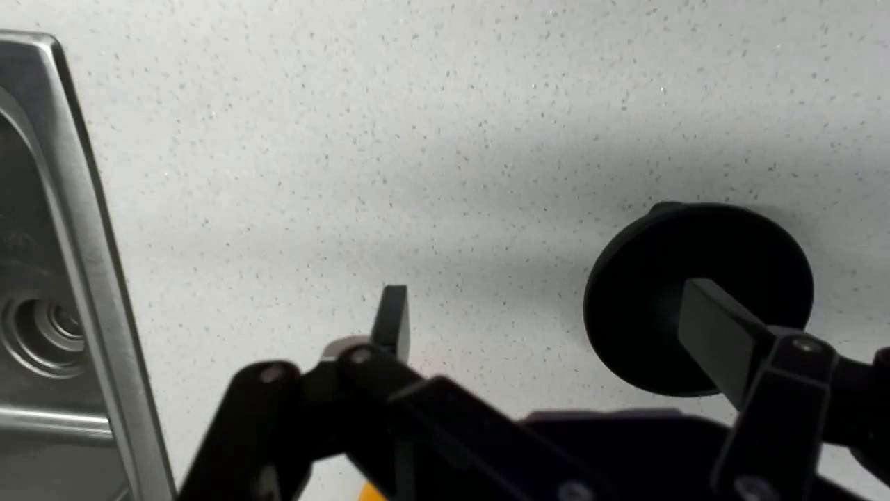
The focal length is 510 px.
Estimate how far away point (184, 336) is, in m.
0.404
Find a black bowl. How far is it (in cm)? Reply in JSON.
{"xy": [693, 241], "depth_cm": 31.3}
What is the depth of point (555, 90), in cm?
30.9
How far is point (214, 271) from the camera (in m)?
0.378
